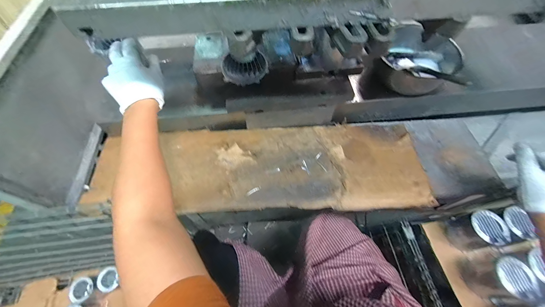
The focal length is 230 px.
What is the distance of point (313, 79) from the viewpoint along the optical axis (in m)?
0.535

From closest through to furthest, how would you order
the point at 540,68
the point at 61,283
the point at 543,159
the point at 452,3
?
the point at 452,3
the point at 543,159
the point at 540,68
the point at 61,283

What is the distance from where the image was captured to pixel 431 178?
0.509 metres

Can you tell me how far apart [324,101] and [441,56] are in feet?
1.058

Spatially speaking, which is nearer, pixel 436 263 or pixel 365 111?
pixel 365 111

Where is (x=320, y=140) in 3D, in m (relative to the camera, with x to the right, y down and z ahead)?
(0.115, -0.031, 0.564)

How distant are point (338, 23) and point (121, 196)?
353mm

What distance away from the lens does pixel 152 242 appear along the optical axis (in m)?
0.256

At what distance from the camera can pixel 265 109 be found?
528 millimetres

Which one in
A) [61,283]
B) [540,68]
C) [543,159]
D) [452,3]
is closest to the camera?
[452,3]

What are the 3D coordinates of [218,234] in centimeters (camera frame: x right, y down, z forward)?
(-26.6, 40.4, 116.4)

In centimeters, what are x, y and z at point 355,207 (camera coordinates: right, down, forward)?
(17.0, 11.0, 48.3)

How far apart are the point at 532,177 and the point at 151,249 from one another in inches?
22.64

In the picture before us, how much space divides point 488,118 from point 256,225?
0.938 metres

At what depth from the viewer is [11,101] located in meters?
0.420

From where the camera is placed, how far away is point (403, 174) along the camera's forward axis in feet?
1.666

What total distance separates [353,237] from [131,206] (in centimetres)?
53.4

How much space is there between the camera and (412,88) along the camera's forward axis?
1.718 feet

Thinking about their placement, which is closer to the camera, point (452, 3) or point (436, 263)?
point (452, 3)

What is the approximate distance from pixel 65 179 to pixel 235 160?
0.368 metres

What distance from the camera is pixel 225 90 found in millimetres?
546

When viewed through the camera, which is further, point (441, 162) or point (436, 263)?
point (436, 263)

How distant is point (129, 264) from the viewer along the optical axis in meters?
0.242
